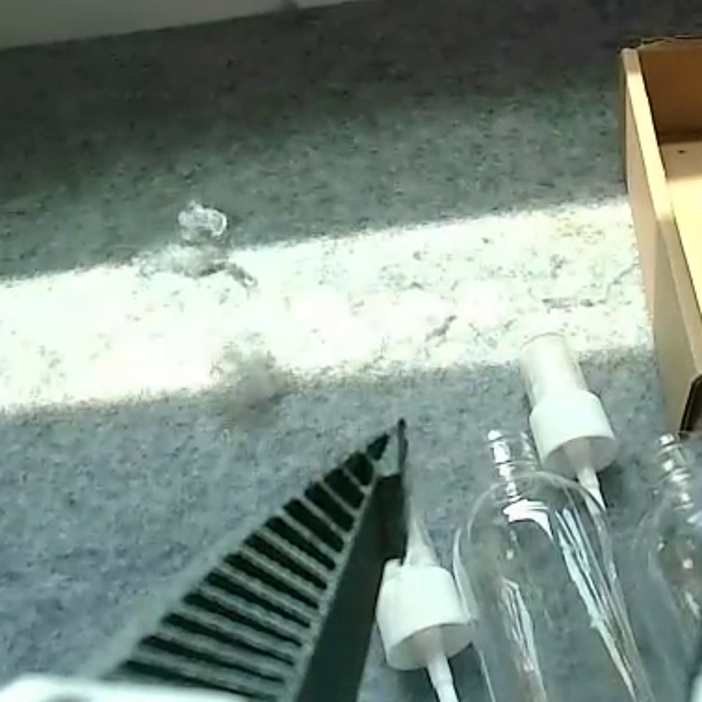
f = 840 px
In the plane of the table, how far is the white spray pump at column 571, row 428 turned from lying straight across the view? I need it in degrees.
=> 78 degrees.
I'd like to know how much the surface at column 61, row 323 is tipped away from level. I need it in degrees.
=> 0 degrees.
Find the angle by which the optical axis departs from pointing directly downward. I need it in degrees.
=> 39 degrees.
